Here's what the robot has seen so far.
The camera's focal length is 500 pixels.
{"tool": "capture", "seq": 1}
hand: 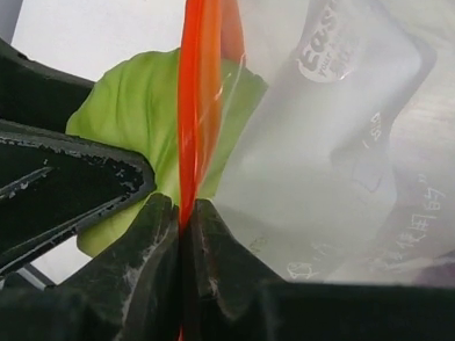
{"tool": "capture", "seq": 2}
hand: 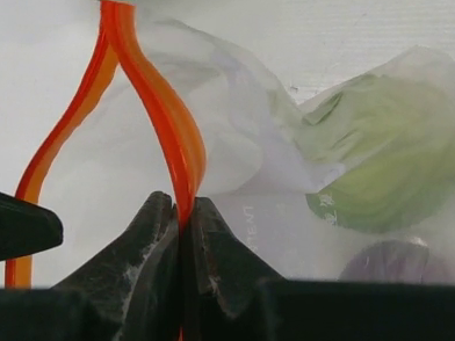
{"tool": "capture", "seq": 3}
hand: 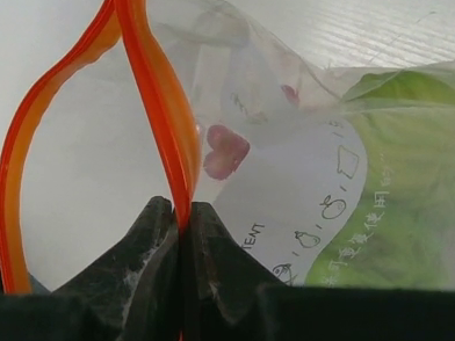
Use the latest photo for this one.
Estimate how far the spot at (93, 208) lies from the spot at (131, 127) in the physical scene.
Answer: Best guess: 8.7 cm.
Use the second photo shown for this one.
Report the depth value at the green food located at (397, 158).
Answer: Depth: 30.0 cm.
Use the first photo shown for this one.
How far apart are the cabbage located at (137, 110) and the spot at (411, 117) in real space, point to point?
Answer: I'd say 23.7 cm.
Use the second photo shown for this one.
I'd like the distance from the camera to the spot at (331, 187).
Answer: It's about 30.8 cm away.
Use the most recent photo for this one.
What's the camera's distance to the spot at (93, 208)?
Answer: Estimated at 46.9 cm.
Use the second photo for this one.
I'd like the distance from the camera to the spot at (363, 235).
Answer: 33.4 cm from the camera.
